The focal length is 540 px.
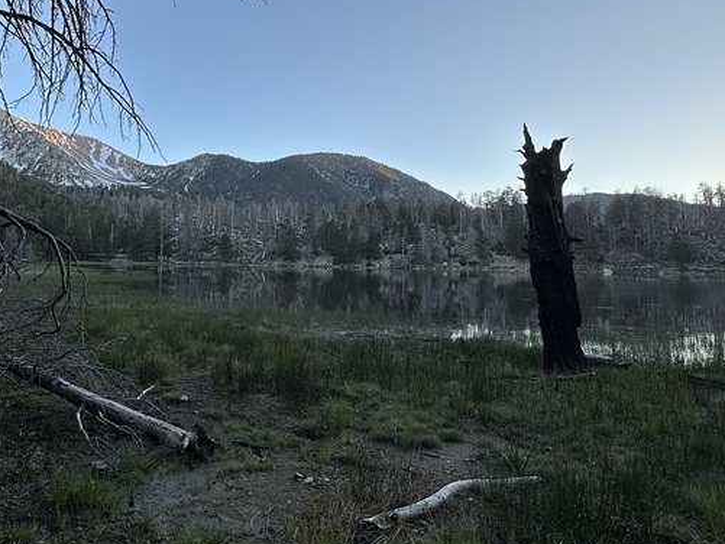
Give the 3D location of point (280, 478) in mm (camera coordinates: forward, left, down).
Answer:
(5413, 852, 1946)

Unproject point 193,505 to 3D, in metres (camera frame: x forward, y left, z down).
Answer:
(4.57, 1.44, 1.91)

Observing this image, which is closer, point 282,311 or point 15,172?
point 15,172

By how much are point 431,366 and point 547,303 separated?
299cm

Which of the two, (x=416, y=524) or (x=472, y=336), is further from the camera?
(x=472, y=336)

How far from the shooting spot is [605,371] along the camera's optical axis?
12.0 m

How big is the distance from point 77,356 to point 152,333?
6728 millimetres

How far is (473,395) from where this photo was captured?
9.57m

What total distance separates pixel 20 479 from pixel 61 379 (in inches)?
65.9

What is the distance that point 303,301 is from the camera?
34568 millimetres

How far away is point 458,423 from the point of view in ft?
26.7

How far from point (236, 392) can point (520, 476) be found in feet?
14.9

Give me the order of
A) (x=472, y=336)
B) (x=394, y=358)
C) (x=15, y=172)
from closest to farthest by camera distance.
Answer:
(x=15, y=172) → (x=394, y=358) → (x=472, y=336)

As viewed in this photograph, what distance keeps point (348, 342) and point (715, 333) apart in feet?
51.4

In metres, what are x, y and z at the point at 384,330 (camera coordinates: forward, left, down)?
(19.90, -0.54, 1.95)

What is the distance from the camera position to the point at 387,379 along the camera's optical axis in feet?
33.3

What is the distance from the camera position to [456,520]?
4547 millimetres

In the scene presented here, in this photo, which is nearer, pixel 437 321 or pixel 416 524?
pixel 416 524

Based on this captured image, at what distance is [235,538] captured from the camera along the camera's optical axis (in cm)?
406

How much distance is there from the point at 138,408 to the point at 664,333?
2042 cm

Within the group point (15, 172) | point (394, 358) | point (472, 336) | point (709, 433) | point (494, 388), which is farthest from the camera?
point (472, 336)

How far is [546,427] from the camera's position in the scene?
8.15m

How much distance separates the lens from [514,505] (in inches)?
192
